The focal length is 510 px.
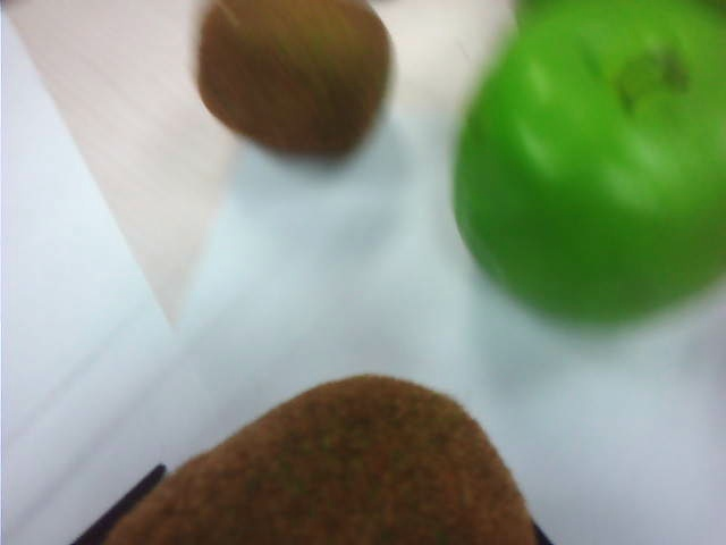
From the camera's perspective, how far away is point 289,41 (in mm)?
167

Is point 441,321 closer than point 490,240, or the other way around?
point 490,240

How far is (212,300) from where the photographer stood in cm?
18.1

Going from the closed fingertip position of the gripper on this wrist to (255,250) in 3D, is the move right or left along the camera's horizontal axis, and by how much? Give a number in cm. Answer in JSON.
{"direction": "left", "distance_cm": 3.3}

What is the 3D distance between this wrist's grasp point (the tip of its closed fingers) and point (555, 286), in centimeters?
6.9

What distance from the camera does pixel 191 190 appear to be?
0.206 m

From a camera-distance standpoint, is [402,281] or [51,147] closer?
[402,281]

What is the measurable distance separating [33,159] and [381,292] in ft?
0.549

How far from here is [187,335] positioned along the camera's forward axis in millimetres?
176

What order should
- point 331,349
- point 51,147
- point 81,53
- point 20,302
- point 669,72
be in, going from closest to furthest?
point 669,72
point 331,349
point 20,302
point 51,147
point 81,53

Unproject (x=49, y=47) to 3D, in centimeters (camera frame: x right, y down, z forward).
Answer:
(-16.2, -11.3, 26.2)

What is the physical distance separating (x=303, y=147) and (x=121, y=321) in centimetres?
8.8

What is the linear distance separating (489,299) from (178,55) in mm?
188

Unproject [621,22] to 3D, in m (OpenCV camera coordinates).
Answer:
(0.059, -0.058, 0.121)

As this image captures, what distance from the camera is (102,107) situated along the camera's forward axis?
235 mm

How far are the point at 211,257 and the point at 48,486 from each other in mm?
88

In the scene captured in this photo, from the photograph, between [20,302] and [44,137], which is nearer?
[20,302]

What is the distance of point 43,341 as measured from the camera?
0.181m

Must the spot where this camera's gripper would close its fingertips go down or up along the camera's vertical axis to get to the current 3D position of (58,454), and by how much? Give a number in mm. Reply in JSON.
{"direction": "down", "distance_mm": 20}

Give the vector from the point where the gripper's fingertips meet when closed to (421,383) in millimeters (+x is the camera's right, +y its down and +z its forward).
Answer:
(25, -3, 63)

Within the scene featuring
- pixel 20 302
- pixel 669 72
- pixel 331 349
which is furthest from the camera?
pixel 20 302

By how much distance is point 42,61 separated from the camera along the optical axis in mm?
256

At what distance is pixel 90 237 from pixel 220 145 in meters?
0.062

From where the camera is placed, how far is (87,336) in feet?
0.592

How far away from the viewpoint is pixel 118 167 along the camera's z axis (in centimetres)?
21.7

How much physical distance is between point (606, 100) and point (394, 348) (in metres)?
0.093

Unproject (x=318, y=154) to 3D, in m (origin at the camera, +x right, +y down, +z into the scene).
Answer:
(-0.019, -0.042, 0.189)
